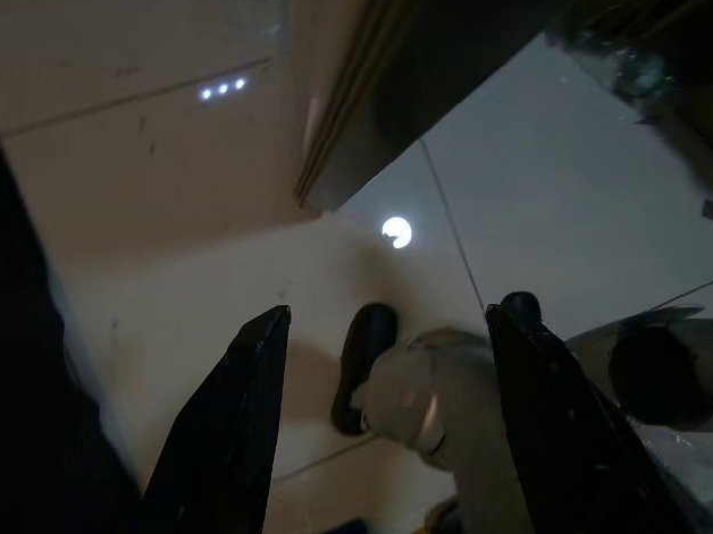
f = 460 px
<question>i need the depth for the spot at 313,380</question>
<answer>Looks like 66 cm.</answer>
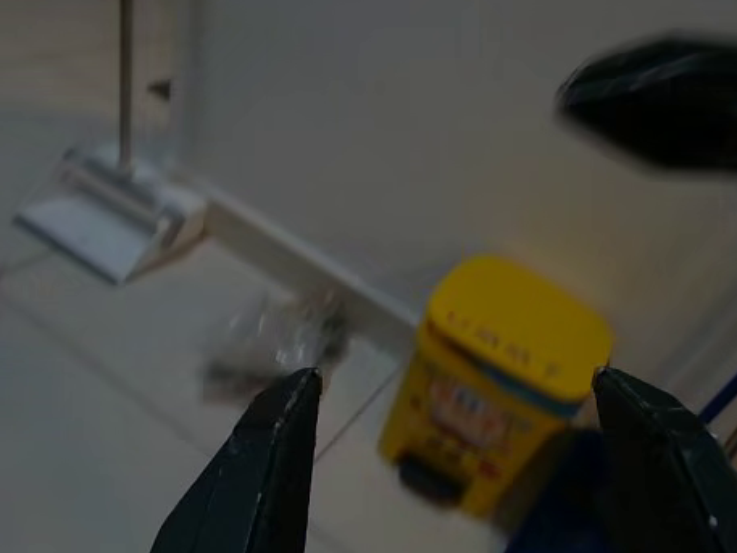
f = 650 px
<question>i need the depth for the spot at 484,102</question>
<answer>Looks like 84 cm.</answer>
